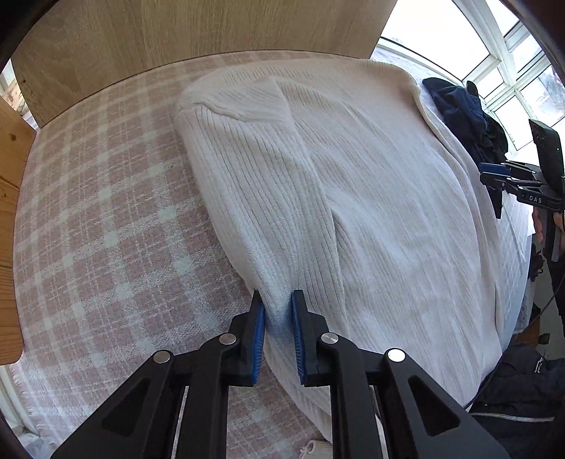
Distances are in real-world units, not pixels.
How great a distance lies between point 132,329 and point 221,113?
18.9cm

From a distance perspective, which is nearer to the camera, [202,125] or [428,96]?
[202,125]

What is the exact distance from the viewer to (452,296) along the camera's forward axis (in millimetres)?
182

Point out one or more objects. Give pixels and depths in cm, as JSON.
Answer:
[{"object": "sleeve", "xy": [268, 198], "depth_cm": 13.7}, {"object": "pink-and-white checked blanket", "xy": [106, 212], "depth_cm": 14.6}]

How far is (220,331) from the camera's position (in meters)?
0.148

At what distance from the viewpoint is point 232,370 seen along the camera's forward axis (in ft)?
0.216

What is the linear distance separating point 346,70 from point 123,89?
0.323 m

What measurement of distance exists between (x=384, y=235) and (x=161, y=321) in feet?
0.669

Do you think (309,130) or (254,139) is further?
(309,130)

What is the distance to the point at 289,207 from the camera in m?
0.136

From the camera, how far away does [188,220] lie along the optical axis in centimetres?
16.4

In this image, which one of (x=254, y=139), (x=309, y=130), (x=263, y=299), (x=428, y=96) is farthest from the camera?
(x=428, y=96)

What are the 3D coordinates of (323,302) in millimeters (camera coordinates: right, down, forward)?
(27, 39, 126)

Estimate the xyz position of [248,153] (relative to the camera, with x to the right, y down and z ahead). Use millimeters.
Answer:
(-22, -60, 145)

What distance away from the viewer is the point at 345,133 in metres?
0.207

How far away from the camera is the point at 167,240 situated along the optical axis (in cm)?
15.6

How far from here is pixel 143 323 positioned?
134 millimetres
